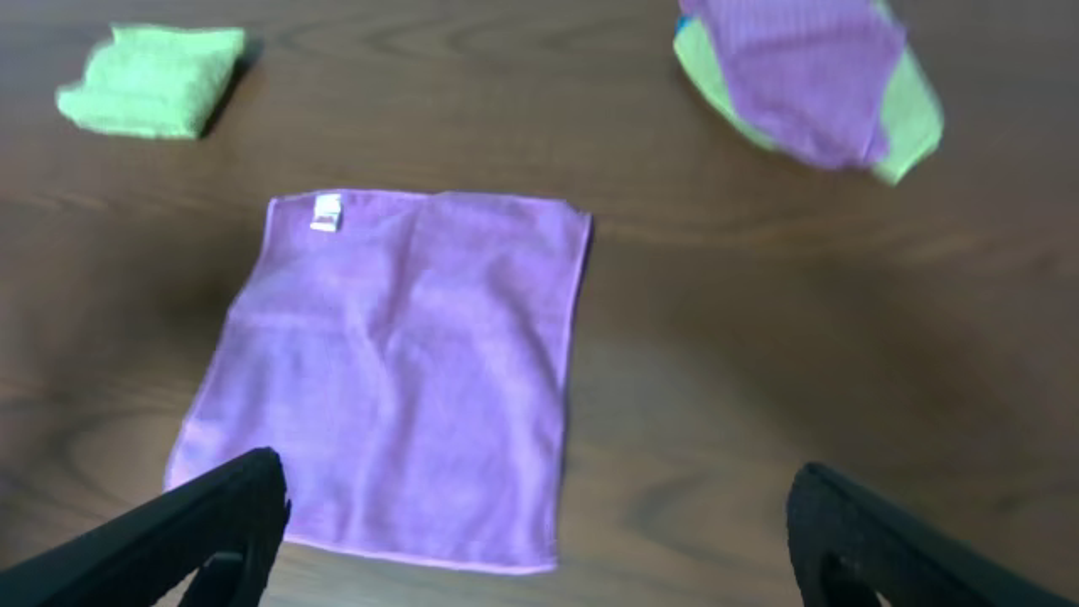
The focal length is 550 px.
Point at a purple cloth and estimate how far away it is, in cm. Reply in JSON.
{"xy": [388, 368], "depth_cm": 41.6}
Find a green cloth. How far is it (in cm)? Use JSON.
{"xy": [147, 91], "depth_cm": 56.0}
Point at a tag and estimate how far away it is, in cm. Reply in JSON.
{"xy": [327, 201], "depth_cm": 48.8}
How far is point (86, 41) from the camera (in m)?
0.654
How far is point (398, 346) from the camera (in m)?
0.425
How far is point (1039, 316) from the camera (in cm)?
38.9
